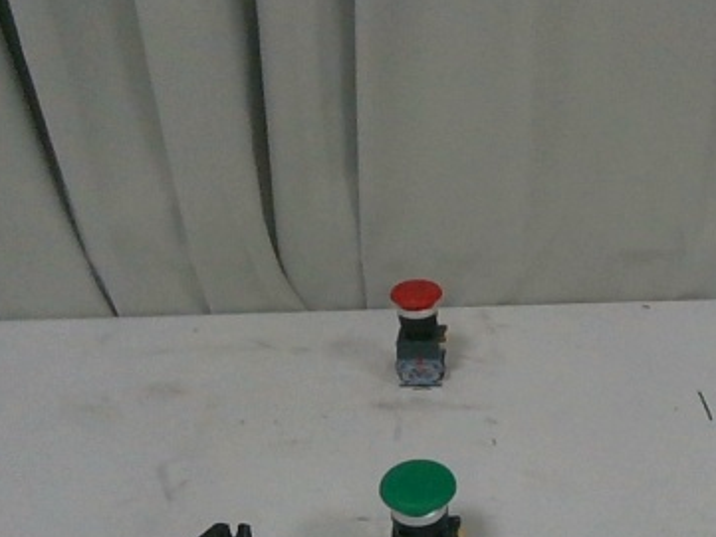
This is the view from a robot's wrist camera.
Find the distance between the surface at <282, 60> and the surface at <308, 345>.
approx. 8.8 inches
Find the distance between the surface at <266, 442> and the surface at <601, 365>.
approx. 10.2 inches
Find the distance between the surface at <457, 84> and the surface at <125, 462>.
approx. 14.0 inches
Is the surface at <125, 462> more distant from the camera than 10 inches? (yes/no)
yes
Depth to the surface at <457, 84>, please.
approx. 23.2 inches
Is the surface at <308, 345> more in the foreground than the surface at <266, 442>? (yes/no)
no
